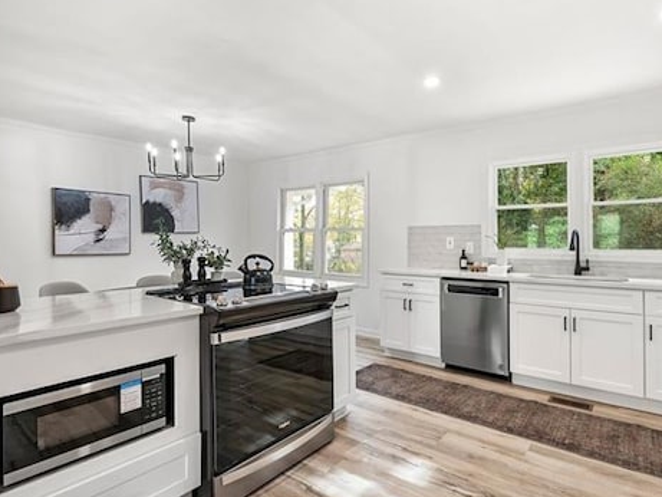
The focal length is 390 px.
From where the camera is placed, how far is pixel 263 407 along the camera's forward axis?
2133 millimetres

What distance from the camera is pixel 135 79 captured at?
3.28 m

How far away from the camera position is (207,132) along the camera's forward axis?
193 inches

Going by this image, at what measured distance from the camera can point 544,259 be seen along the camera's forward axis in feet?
12.1

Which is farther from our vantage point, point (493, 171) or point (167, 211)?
point (167, 211)

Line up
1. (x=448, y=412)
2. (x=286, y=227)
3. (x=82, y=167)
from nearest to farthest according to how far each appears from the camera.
1. (x=448, y=412)
2. (x=82, y=167)
3. (x=286, y=227)

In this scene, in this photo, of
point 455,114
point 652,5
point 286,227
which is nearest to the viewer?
point 652,5

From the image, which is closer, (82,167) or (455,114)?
(455,114)

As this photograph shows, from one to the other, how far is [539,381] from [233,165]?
5.45 m

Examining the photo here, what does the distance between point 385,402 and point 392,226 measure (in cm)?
243

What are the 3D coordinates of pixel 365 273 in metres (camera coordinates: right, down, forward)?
(0.50, 0.34, 5.32)

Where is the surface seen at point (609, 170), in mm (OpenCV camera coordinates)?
(2602, -730, 3335)

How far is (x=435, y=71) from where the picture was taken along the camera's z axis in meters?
2.86

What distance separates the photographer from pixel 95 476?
5.45ft

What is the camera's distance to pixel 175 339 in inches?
74.5

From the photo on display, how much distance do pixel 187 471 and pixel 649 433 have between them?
9.28 ft

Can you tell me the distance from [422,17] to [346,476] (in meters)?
2.60

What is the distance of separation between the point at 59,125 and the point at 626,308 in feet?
19.3

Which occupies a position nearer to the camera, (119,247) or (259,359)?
(259,359)

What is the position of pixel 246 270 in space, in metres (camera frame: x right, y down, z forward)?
(-0.53, 0.14, 2.63)

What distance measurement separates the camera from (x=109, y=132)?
4962 mm

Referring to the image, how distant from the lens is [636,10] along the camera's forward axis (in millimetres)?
1945

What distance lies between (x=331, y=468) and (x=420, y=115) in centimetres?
328
